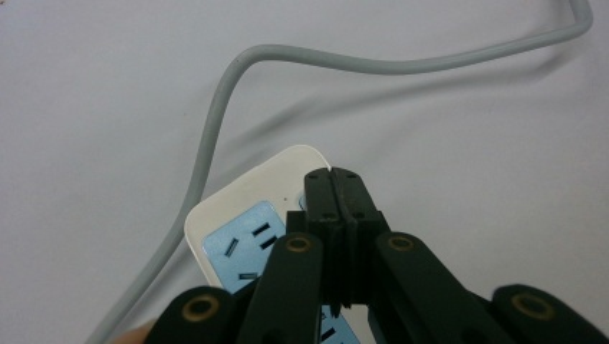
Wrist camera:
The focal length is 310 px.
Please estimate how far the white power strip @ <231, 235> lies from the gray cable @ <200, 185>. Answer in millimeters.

I get 38 mm.

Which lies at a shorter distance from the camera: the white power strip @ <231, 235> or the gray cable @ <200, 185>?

The closer one is the white power strip.

